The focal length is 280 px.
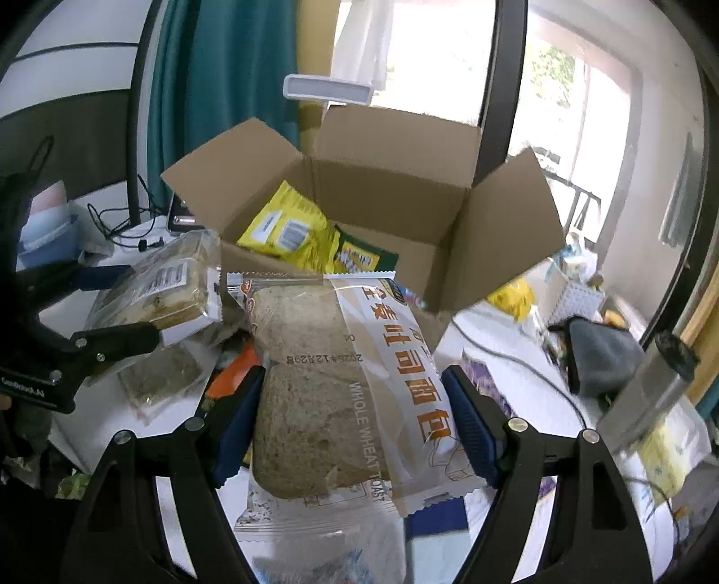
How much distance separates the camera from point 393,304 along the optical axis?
133 millimetres

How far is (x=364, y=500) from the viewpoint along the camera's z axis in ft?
0.232

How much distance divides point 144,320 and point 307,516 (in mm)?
124

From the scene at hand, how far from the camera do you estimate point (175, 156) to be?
0.550 m

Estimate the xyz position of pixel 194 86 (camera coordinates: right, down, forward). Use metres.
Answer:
(-0.380, -0.488, 0.428)

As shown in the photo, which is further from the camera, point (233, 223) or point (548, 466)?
point (233, 223)

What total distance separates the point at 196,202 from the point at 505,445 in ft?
1.154

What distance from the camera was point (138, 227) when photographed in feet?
1.718

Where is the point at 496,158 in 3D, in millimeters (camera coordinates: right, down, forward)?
(295, -285, 477)

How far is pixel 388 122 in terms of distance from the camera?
1.252 ft

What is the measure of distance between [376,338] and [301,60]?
20.76 inches

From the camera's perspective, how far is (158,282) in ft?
0.427

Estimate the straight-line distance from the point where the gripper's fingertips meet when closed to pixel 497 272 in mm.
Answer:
143

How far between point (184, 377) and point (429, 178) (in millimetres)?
406

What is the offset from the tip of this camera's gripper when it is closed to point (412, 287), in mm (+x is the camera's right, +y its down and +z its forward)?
(81, -46, 269)

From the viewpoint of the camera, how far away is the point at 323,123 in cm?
40.8

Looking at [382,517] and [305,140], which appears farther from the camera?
[305,140]

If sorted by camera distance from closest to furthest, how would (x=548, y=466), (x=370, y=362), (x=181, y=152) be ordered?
(x=548, y=466)
(x=370, y=362)
(x=181, y=152)

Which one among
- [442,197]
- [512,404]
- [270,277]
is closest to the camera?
[270,277]

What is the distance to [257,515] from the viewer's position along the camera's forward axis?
0.065m

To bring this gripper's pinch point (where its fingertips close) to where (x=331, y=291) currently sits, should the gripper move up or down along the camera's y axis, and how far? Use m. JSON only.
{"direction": "up", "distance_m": 0.038}

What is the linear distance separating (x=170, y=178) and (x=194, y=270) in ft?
0.715

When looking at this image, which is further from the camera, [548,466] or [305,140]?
[305,140]

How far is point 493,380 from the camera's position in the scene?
0.313 meters

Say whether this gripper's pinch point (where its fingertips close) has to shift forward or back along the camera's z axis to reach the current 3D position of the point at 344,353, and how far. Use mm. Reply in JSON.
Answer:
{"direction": "back", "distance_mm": 22}

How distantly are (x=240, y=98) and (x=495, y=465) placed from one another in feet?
2.274

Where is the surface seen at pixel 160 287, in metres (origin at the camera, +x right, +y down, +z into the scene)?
(-0.109, -0.003, 0.127)
